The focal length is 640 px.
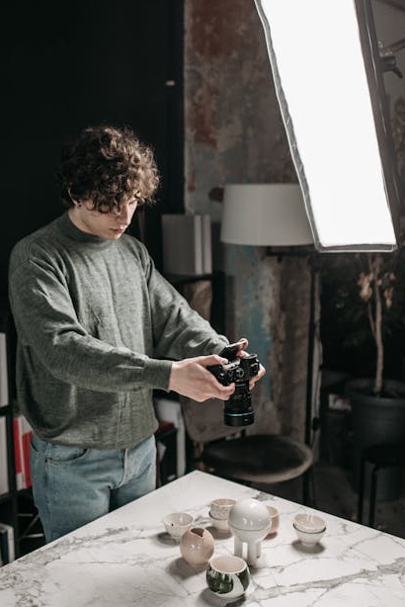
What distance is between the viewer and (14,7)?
2698mm

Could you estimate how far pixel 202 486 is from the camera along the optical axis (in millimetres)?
1860

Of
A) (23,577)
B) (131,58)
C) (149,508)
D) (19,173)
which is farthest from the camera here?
(131,58)

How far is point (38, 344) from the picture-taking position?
1587 millimetres

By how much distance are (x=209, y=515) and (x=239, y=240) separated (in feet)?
5.70

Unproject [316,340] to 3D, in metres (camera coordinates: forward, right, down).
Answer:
(3.97, 0.71, 0.23)

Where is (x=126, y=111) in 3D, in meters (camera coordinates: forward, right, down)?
(3.32, -0.40, -1.01)

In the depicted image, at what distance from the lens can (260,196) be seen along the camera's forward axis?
306 cm

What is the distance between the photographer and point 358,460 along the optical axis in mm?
3716

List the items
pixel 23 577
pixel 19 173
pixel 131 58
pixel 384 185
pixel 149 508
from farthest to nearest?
1. pixel 131 58
2. pixel 19 173
3. pixel 149 508
4. pixel 23 577
5. pixel 384 185

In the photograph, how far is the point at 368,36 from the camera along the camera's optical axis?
3.12 feet

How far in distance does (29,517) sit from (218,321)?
57.2 inches

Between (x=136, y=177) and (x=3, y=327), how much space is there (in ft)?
3.25

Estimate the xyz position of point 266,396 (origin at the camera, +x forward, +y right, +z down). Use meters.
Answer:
(3.65, 0.36, 0.53)

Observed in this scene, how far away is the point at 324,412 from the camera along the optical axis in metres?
4.11

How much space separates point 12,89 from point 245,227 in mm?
1232

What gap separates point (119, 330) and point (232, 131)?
205cm

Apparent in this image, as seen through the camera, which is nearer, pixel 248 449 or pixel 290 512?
pixel 290 512

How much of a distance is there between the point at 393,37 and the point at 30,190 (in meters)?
2.07

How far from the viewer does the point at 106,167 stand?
1718mm

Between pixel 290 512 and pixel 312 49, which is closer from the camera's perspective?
pixel 312 49

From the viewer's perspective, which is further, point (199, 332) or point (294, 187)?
point (294, 187)

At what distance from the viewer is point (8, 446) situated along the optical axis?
2515 millimetres
